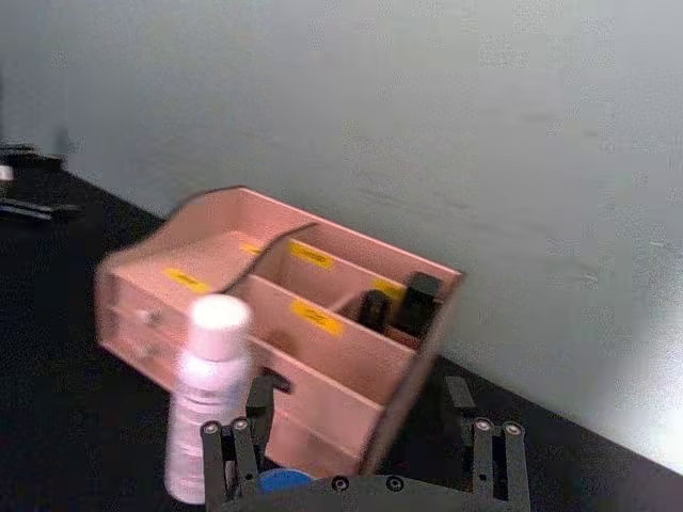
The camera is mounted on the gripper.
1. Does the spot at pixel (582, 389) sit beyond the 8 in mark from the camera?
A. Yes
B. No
A. Yes
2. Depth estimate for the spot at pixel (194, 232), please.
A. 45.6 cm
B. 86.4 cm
A. 45.6 cm
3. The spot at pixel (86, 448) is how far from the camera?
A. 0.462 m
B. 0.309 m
B. 0.309 m
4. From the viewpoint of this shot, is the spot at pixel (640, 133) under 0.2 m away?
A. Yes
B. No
B. No
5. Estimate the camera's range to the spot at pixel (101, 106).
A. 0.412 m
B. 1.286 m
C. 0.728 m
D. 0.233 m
C. 0.728 m
